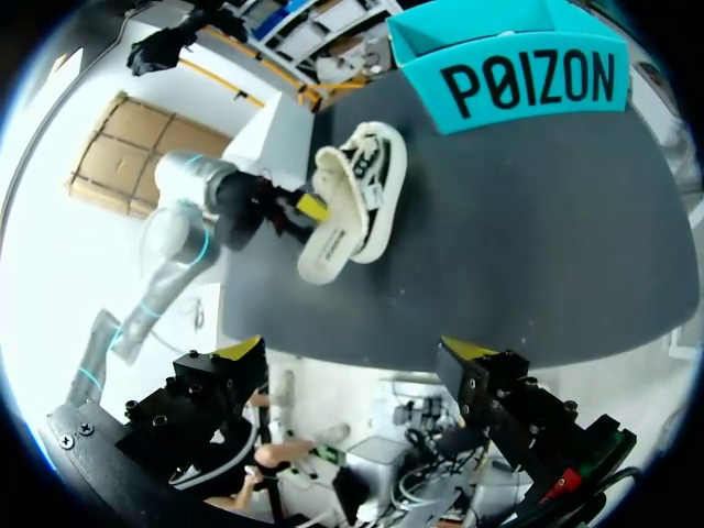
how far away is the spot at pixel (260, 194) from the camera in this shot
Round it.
30 cm

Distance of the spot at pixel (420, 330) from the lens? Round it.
30 cm

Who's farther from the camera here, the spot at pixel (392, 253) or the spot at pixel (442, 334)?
the spot at pixel (392, 253)

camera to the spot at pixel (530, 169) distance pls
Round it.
24 cm

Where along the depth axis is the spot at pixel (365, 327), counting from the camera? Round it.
35 cm

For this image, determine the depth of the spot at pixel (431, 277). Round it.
30 cm

